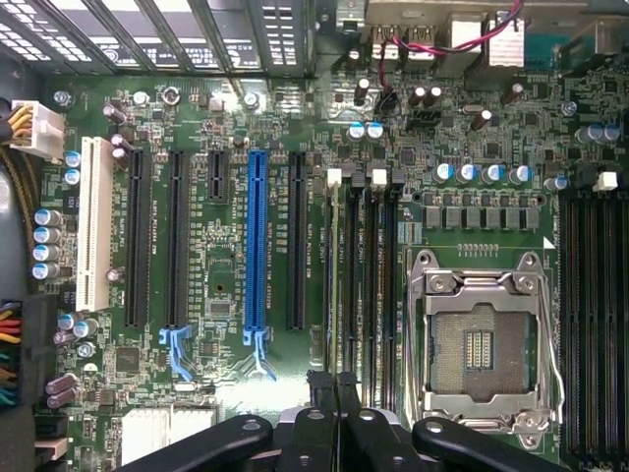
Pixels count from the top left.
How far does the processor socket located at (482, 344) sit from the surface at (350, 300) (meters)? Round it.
approx. 0.07 meters

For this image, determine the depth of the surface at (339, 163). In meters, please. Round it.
approx. 0.20 meters

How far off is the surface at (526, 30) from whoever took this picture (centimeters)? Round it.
approx. 19 centimeters

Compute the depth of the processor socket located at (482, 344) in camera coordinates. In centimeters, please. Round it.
approx. 20 centimeters

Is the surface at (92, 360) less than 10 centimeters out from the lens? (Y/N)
N

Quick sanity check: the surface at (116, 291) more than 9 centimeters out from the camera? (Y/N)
Y

